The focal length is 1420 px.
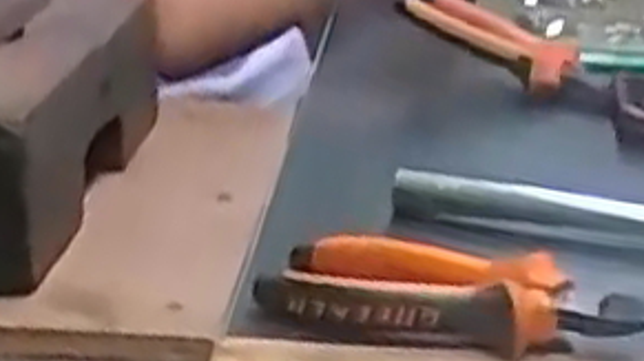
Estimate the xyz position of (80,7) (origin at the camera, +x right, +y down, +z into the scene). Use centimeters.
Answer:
(-13.3, -9.5, 80.5)

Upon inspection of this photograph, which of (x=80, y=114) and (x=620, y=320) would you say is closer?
(x=620, y=320)

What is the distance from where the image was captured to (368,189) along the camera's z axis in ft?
4.066

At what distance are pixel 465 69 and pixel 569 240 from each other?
31.1cm

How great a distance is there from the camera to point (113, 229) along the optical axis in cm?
78.9

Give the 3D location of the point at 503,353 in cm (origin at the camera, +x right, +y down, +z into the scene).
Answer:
(7.0, 6.6, 53.9)

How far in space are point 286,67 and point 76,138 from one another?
0.626 meters

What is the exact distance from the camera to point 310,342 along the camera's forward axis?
1.805ft

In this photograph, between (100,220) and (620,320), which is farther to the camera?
(100,220)

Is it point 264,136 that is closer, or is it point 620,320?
point 620,320

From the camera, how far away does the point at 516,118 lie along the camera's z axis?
3.053 feet

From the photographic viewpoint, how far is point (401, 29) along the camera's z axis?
106.4 centimetres

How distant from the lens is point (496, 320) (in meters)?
0.538

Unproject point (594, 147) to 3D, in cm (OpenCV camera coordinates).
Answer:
(17.3, -2.1, 89.4)

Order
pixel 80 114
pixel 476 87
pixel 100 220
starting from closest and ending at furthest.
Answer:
pixel 80 114 < pixel 100 220 < pixel 476 87

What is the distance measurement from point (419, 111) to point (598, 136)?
9.11 inches

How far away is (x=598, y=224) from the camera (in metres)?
0.646

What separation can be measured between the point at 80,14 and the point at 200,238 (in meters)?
0.148

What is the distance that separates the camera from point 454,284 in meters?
0.554

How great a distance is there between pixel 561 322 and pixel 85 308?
20.2 cm

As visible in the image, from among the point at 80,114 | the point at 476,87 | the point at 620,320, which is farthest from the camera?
the point at 476,87

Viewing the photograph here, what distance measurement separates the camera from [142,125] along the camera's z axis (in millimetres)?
830

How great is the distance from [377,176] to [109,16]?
0.464 m
